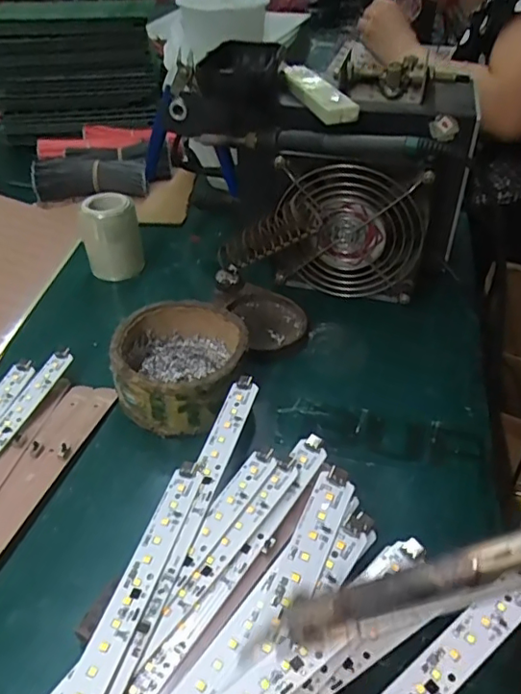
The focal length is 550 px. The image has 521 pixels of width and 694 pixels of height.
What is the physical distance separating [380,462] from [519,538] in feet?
0.518

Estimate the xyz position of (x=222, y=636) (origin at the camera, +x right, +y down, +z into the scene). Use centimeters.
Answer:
(-1.6, 12.6, 24.1)

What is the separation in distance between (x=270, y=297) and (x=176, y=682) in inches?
10.96

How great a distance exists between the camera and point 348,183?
38.6cm

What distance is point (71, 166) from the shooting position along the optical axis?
1.859 feet

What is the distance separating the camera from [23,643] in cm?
25.6

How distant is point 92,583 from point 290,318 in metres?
0.234

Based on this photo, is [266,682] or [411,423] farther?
[411,423]

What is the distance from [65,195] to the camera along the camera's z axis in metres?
0.579

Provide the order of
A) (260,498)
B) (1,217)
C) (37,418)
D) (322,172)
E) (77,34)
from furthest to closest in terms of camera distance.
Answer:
(77,34) > (1,217) > (322,172) > (37,418) > (260,498)

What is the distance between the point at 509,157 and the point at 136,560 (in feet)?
2.203

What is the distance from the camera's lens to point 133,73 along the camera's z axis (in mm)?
622

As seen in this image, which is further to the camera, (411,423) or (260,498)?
(411,423)

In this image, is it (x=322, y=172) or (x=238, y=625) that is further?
(x=322, y=172)

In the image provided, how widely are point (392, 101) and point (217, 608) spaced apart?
1.136 feet

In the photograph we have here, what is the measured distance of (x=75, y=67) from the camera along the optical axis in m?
0.615

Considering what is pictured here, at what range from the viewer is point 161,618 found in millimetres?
245

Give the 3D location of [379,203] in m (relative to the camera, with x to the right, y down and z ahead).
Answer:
(0.083, -0.101, 0.389)

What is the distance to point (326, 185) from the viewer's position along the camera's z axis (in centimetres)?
39.4

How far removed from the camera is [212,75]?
380 millimetres

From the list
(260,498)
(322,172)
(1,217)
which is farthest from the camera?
(1,217)

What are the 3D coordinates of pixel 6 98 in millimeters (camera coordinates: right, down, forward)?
(-289, -283, 632)
